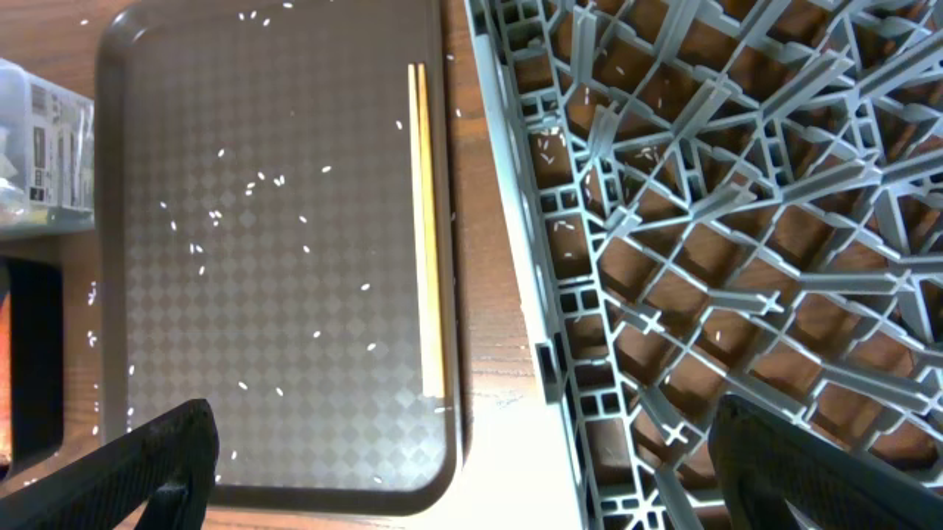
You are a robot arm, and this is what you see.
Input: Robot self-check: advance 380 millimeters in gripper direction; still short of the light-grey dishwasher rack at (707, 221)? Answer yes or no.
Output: no
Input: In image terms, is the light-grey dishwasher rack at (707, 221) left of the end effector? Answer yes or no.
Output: no
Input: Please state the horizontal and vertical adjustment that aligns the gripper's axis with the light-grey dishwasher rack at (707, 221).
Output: right: 148 millimeters, down: 28 millimeters
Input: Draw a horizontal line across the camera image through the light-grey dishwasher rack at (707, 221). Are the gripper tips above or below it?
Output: below
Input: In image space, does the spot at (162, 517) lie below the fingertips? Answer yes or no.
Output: yes
